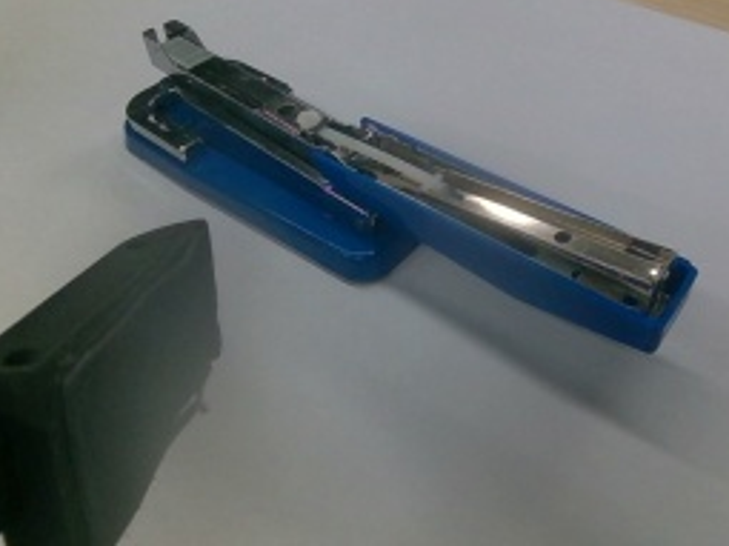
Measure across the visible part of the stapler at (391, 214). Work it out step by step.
True size ≈ 4.7 cm
Edges: (361, 281), (424, 144)
Apparent size = √((424 - 361)² + (281 - 144)²) = 151 px
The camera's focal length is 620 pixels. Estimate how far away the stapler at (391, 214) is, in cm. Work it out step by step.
Distance from the camera = focal length × true size / apparent size = 620 × 4.7 / 151 = 19.3 cm
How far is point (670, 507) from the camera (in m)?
0.14
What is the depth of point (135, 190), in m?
0.23
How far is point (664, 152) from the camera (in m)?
0.24
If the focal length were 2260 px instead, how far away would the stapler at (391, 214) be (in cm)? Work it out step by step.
Distance from the camera = focal length × true size / apparent size = 2260 × 4.7 / 151 = 70.3 cm
